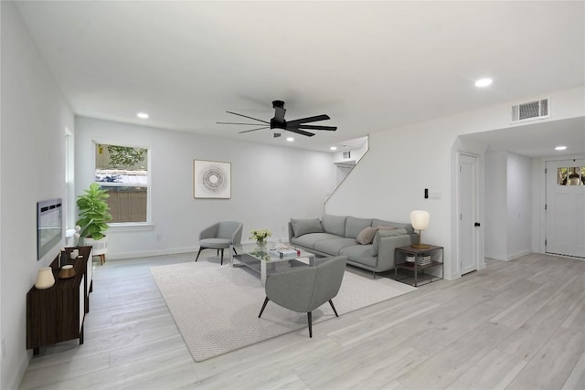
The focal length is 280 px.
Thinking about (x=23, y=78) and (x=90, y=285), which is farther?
(x=90, y=285)

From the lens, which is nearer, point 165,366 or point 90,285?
point 165,366

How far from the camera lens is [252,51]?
2.52m

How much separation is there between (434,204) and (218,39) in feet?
13.2

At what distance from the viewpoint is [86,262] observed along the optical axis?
9.70 feet

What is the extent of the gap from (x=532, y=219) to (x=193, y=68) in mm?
7762

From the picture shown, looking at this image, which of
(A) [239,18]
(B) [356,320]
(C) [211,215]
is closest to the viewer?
(A) [239,18]

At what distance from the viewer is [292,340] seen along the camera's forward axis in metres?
2.54

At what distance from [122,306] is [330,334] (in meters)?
2.46

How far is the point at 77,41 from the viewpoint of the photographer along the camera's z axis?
95.1 inches

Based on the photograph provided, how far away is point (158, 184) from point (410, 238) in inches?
197

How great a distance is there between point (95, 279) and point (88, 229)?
96 cm

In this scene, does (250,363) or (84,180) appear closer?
(250,363)

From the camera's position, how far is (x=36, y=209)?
244 cm

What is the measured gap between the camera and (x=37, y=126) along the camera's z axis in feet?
8.24

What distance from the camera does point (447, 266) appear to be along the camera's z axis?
14.5 feet

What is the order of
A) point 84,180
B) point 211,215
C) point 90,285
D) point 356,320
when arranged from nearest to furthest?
point 356,320, point 90,285, point 84,180, point 211,215

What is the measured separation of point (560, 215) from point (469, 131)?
13.1ft

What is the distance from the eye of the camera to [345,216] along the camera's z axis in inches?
250

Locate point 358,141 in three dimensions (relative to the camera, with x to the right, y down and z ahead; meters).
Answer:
(1.67, -1.36, 6.93)

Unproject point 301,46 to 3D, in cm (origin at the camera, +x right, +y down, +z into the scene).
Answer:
(8, -130, 241)

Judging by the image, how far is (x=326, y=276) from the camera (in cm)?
266

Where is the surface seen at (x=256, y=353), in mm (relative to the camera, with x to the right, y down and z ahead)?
(-305, 1344, 2328)
